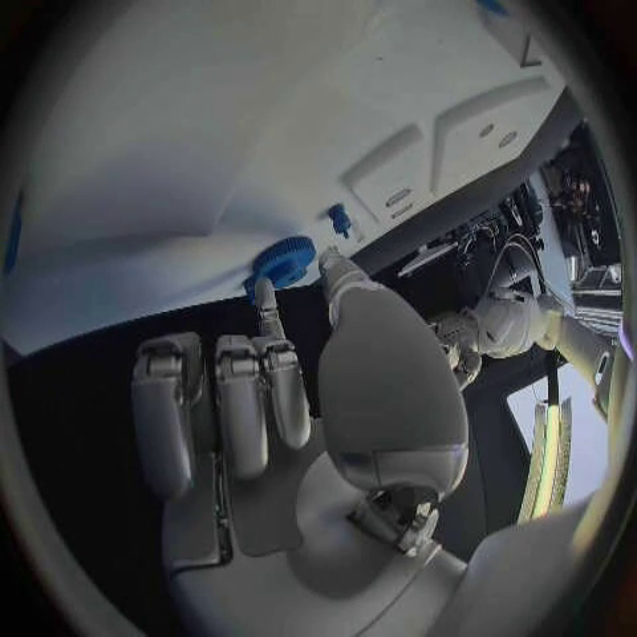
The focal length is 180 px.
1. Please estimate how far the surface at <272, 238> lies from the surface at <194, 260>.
Around 2.2 in.
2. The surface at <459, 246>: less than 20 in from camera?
No
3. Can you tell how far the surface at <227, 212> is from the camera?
I'd estimate 3.1 in.
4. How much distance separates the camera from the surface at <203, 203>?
2.4 in or so.
